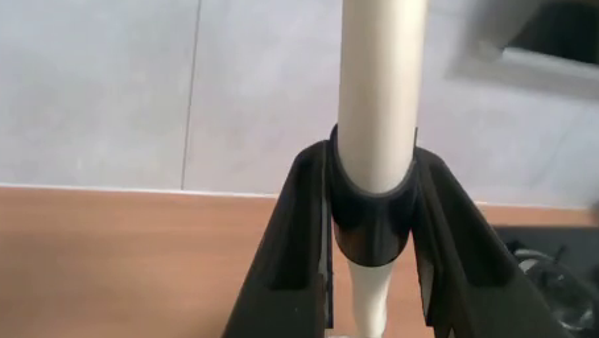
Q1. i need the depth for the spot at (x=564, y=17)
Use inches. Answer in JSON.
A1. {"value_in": 22.6}

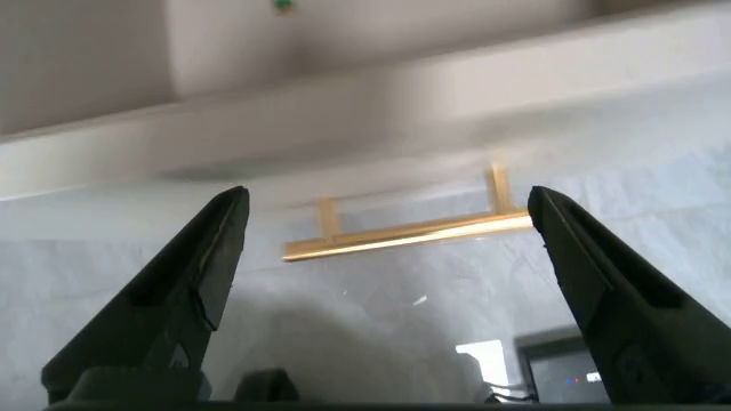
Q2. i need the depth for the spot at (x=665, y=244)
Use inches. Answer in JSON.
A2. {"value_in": 23.7}

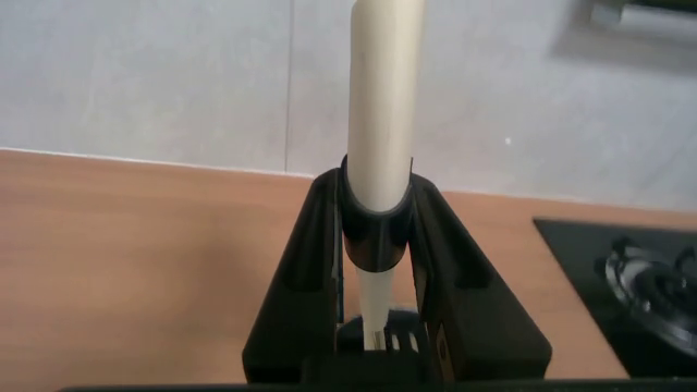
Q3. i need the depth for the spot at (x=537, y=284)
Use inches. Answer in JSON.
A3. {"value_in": 23.6}

